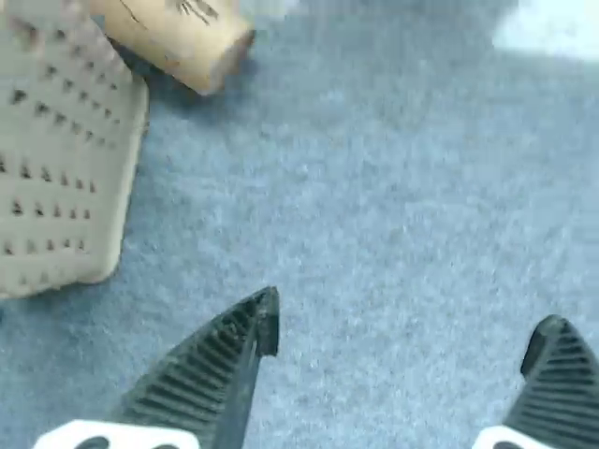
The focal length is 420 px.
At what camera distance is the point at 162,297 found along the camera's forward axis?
0.282 meters

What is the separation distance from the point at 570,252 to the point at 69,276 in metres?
0.322

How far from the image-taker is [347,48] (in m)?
0.308

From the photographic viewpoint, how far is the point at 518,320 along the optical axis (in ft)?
0.932

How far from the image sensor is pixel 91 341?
27.9 cm

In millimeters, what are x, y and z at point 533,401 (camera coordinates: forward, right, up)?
(82, 44, -34)

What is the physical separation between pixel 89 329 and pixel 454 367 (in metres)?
0.242

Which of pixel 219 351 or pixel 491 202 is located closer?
pixel 219 351

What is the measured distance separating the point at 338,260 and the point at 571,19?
25.3cm

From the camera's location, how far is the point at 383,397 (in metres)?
0.278

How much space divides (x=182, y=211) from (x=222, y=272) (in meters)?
0.050

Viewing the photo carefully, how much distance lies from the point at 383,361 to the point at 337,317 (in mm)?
41

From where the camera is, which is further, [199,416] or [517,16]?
[517,16]

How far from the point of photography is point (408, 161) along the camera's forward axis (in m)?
0.297

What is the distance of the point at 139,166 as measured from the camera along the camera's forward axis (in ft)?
0.962

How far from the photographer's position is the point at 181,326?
28.0cm

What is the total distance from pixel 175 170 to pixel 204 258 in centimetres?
6.5

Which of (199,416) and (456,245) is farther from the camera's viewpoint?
(456,245)

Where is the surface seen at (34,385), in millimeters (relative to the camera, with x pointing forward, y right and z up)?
(275, -178, -105)

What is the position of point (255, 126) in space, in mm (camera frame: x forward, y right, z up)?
(298, -36, 70)

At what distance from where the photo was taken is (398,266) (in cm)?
28.7
